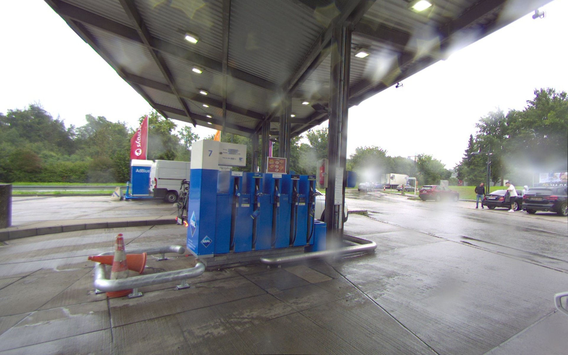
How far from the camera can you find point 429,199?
2781 cm

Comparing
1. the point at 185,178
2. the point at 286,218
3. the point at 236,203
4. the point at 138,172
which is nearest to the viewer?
the point at 185,178

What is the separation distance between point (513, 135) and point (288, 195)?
52771mm

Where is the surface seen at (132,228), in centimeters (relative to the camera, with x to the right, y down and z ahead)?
(-423, 129, 802)

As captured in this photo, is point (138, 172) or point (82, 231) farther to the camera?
point (138, 172)

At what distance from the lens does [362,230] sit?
851 centimetres

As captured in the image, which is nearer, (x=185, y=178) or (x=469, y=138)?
(x=185, y=178)

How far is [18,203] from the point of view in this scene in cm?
1409

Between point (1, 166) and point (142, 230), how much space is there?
38.4 m

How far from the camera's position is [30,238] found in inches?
262

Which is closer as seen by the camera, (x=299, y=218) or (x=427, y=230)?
(x=299, y=218)

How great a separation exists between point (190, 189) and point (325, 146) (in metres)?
3.08

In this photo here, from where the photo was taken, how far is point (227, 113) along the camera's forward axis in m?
19.6

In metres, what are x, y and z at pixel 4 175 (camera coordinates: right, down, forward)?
(-32.35, -0.42, 33.49)

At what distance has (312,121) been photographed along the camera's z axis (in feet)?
64.9

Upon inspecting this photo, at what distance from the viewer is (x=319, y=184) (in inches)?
258

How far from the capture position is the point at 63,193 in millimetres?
20913

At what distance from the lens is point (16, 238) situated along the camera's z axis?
669cm

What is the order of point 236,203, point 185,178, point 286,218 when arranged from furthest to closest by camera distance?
point 286,218
point 236,203
point 185,178

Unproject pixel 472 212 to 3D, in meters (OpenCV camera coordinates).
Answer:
(13.78, 2.34, 21.60)

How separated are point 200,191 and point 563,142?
5430 centimetres

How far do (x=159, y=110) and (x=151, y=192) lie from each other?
795 cm

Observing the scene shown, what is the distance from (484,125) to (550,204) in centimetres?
4182
